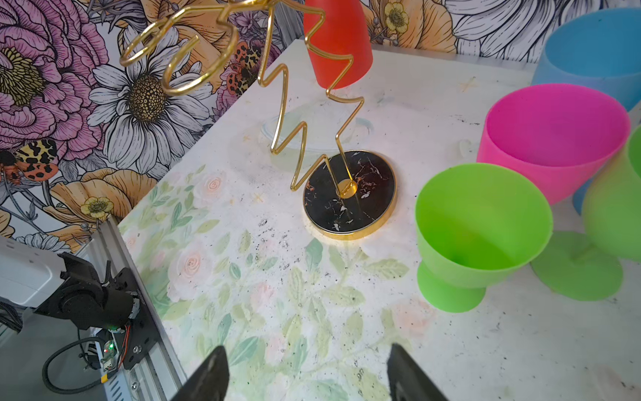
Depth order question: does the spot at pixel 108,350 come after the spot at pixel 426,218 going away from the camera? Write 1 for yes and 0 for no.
1

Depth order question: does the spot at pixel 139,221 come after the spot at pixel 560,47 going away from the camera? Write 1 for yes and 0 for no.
1

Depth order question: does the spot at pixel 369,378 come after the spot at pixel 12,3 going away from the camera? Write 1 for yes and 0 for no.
0

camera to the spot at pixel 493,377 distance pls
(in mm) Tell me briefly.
Roughly 260 mm.

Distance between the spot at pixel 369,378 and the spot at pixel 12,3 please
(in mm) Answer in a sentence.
They're about 786 mm apart.

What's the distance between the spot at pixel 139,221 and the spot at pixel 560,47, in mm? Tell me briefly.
Approximately 767 mm.

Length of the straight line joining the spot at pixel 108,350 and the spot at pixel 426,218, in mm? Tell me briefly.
571 mm or so.

